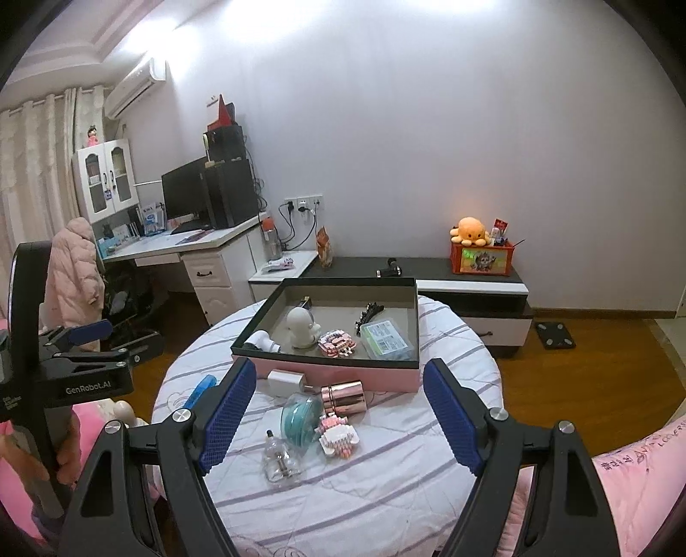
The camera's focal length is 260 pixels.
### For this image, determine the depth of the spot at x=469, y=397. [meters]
0.080 m

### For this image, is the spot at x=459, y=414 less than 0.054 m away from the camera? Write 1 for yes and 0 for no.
0

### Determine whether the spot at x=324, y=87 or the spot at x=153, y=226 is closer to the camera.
The spot at x=324, y=87

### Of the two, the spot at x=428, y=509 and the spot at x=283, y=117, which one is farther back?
The spot at x=283, y=117

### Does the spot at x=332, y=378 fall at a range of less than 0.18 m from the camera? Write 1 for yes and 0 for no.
0

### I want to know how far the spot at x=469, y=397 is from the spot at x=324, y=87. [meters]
1.565 m

